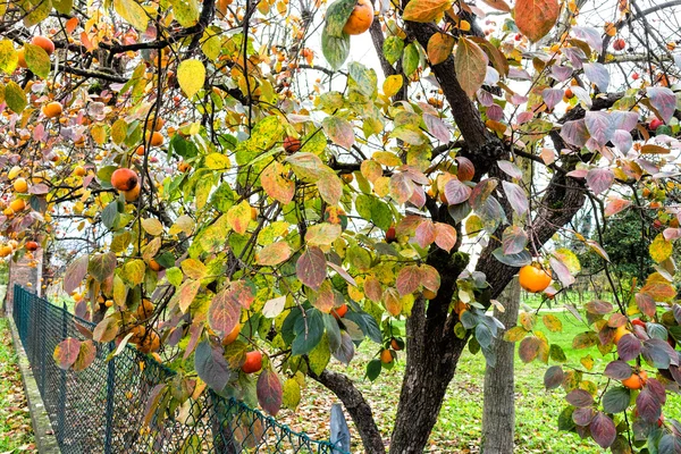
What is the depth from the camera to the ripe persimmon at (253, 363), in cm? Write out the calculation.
Opposite edges: (252, 350), (252, 373)
Real size across the view ≈ 5.2 cm
Size in pixels = 373 - 350 = 23 px
Focal length ≈ 540 px
Depth = focal length * real size / size in pixels = 540 * 5.2 / 23 = 122.1 cm
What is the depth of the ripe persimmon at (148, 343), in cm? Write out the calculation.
Opposite edges: (149, 331), (149, 353)
Real size across the view ≈ 6.1 cm
Size in pixels = 353 - 331 = 22 px
Depth = focal length * real size / size in pixels = 540 * 6.1 / 22 = 149.7 cm
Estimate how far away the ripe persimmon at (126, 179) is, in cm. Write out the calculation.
Opposite edges: (110, 179), (138, 179)
Real size across the view ≈ 7.3 cm
Size in pixels = 138 - 110 = 28 px
Depth = focal length * real size / size in pixels = 540 * 7.3 / 28 = 140.8 cm
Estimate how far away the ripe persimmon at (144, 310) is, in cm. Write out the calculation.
Opposite edges: (150, 300), (140, 319)
Real size across the view ≈ 6.6 cm
Size in pixels = sqrt((150 - 140)^2 + (319 - 300)^2) = 21 px
Depth = focal length * real size / size in pixels = 540 * 6.6 / 21 = 169.7 cm
